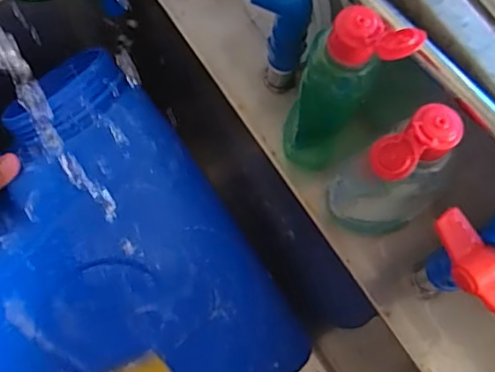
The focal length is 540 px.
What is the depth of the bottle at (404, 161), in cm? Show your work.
Opposite edges: (332, 222), (462, 118)
True size ≈ 10.9 cm
Apparent size = sqrt((462 - 332)^2 + (222 - 118)^2) = 166 px
Depth = focal length * true size / apparent size = 540 * 10.9 / 166 = 35.5 cm
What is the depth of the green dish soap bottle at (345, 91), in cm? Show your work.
Opposite edges: (411, 27), (300, 169)
True size ≈ 12.2 cm
Apparent size = sqrt((411 - 300)^2 + (169 - 27)^2) = 180 px
Depth = focal length * true size / apparent size = 540 * 12.2 / 180 = 36.6 cm
